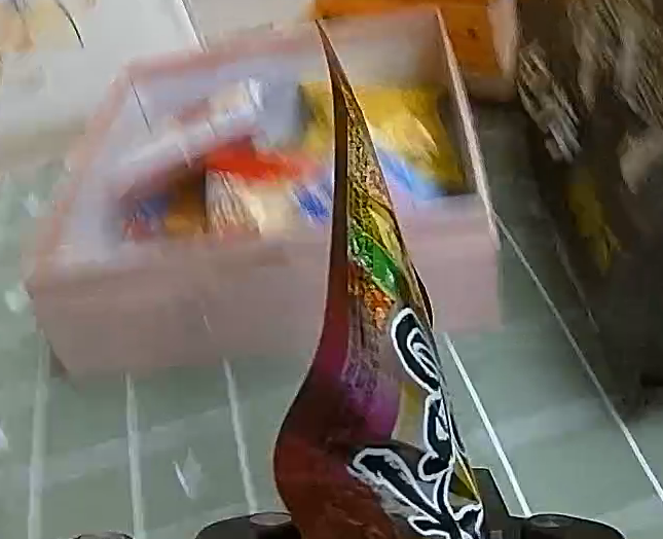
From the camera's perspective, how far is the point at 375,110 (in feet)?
1.286

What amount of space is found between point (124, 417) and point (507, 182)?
0.224 metres

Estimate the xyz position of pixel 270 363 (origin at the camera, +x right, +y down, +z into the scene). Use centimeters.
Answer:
(-2.6, 4.0, 33.0)

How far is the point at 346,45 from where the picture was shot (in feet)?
1.425

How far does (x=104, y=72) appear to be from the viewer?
48.7 cm

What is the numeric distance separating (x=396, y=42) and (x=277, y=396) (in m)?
0.227

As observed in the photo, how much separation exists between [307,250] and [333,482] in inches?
8.07

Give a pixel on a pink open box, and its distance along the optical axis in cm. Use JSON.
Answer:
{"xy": [275, 278], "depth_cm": 30.0}

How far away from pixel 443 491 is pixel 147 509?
0.712ft

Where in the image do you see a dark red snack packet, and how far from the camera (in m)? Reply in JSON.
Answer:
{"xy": [373, 370], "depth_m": 0.095}

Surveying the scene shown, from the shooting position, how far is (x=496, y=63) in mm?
418

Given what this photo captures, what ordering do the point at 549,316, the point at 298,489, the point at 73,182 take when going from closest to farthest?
the point at 298,489, the point at 549,316, the point at 73,182

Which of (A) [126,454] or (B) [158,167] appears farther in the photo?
(B) [158,167]

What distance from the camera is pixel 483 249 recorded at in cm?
28.9

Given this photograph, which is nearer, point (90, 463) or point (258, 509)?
point (258, 509)

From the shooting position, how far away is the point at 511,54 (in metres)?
0.409

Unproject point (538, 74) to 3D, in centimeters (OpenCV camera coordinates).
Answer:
(9.5, -9.2, 34.2)

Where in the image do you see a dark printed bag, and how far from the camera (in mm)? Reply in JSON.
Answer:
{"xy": [635, 165], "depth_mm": 248}

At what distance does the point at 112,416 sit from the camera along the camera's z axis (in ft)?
1.072

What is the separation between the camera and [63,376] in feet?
1.154
